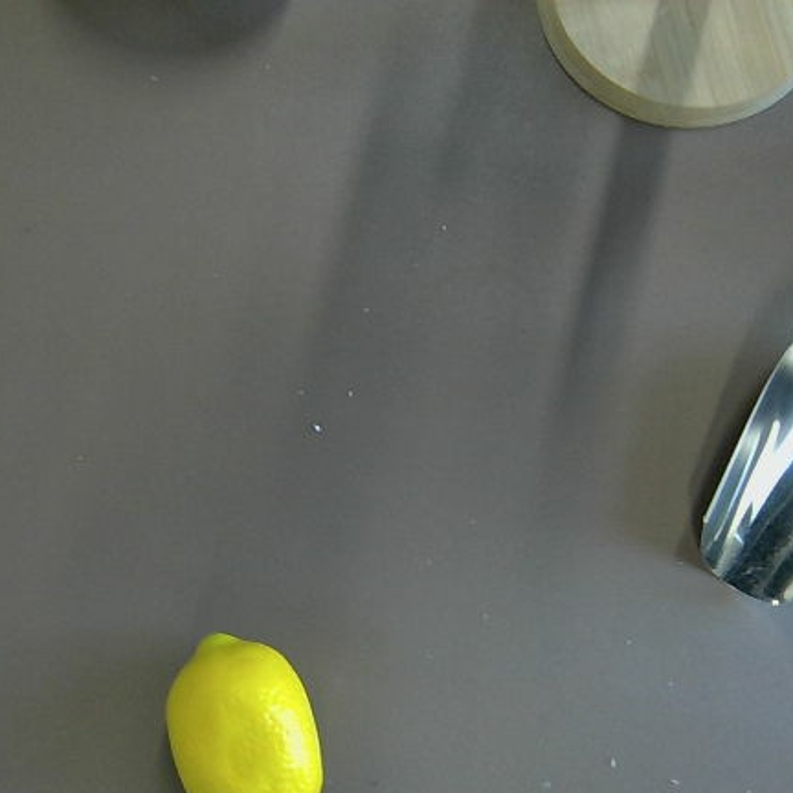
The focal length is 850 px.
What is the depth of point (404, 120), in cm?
43.6
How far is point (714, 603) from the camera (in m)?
0.403
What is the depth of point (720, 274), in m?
0.421
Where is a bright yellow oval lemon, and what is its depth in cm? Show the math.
Position in the image: (243, 733)
Edges: (172, 758), (316, 729)
Span in pixels = √((316 − 172)² + (758 − 729)²) = 147 px
Physical span ≈ 6.1 cm
Depth = focal length × physical span / span in pixels = 850 × 6.1 / 147 = 35.3 cm
